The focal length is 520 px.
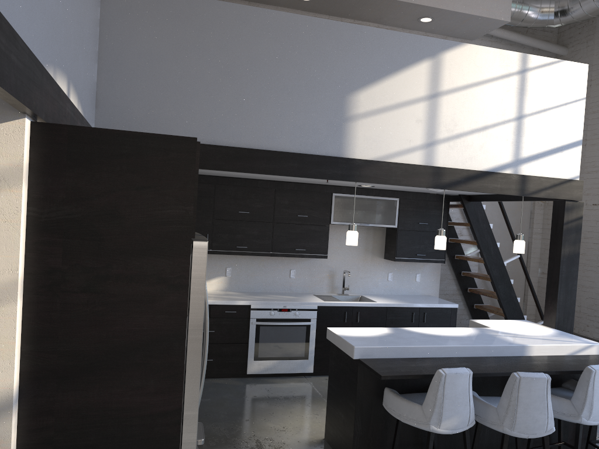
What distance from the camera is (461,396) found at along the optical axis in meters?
3.44

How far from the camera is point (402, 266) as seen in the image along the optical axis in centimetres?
708

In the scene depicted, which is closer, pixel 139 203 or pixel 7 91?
pixel 7 91

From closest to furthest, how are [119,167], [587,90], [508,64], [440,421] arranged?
[119,167]
[440,421]
[508,64]
[587,90]

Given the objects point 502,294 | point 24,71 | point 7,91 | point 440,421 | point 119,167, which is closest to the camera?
point 7,91

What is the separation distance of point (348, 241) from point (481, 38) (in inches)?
194

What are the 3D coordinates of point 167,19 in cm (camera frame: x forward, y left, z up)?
(388, 99, 160)

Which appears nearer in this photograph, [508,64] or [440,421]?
[440,421]

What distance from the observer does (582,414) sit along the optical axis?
12.2 feet

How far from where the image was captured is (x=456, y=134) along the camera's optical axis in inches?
180

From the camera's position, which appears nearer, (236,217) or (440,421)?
(440,421)

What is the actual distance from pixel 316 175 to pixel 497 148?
175cm

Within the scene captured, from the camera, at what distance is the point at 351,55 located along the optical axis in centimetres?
428

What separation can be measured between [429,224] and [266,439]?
3640mm

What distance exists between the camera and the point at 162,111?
3.90m

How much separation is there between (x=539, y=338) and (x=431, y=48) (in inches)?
105

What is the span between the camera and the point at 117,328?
206 centimetres

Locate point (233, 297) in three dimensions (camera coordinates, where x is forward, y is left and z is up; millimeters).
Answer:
(5994, 767, -756)

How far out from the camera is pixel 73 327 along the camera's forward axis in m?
2.01

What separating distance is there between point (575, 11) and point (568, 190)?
11.4ft

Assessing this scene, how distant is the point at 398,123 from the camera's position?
443 centimetres

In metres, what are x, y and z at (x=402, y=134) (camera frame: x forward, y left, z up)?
(4.44, -0.88, 0.84)

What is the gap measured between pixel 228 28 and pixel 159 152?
2.31 metres
